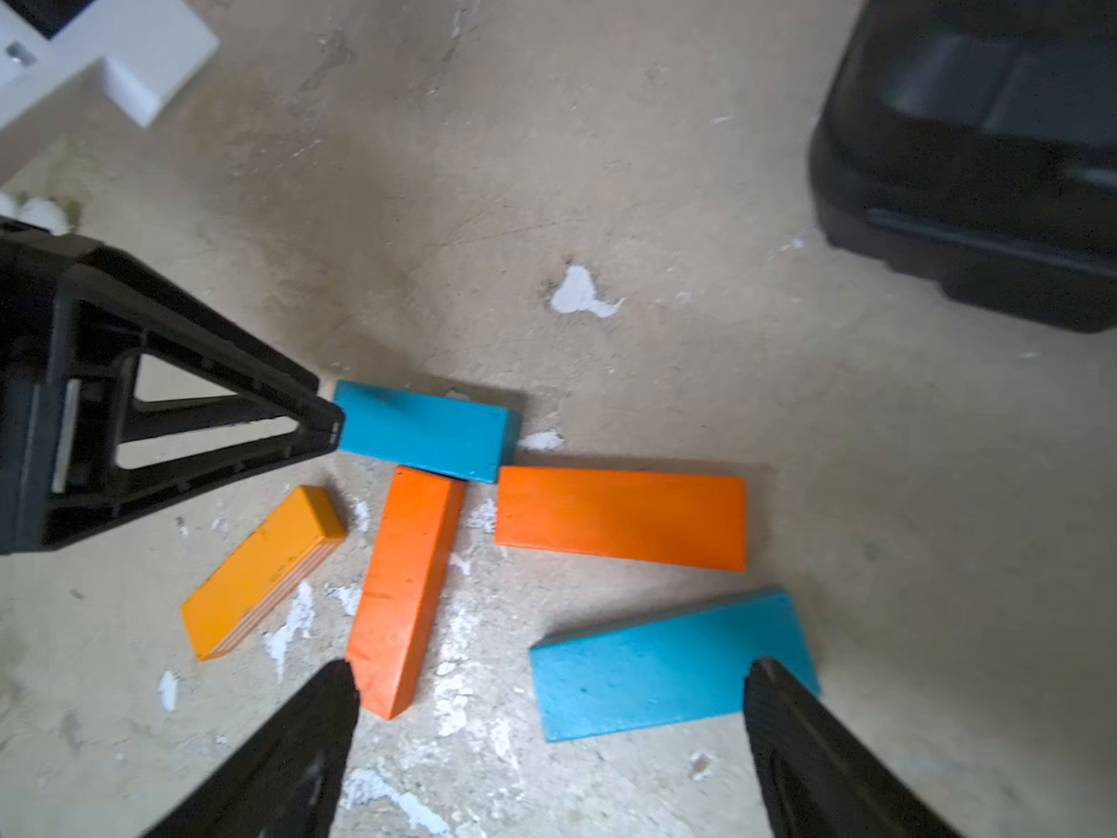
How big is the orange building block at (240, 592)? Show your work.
Real span ≈ 9.0 cm
Edge pixels: (191, 642), (330, 503)
Span in pixels = √((330 − 191)² + (642 − 503)²) = 197 px
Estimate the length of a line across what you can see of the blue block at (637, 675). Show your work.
Real span ≈ 9.0 cm
Edge pixels: (537, 697), (804, 641)
Span in pixels = √((804 − 537)² + (697 − 641)²) = 273 px
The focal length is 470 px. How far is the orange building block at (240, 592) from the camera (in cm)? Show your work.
Distance = focal length × real span ÷ span in pixels = 470 × 9.0 ÷ 197 = 21.5 cm
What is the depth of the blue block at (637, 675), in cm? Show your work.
Distance = focal length × real span ÷ span in pixels = 470 × 9.0 ÷ 273 = 15.5 cm
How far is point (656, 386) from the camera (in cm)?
18.6
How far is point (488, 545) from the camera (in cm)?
19.7
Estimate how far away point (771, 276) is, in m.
0.180
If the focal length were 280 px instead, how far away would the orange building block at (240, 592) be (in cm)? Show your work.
Distance = focal length × real span ÷ span in pixels = 280 × 9.0 ÷ 197 = 12.8 cm
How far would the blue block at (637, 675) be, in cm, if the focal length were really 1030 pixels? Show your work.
Distance = focal length × real span ÷ span in pixels = 1030 × 9.0 ÷ 273 = 34.0 cm
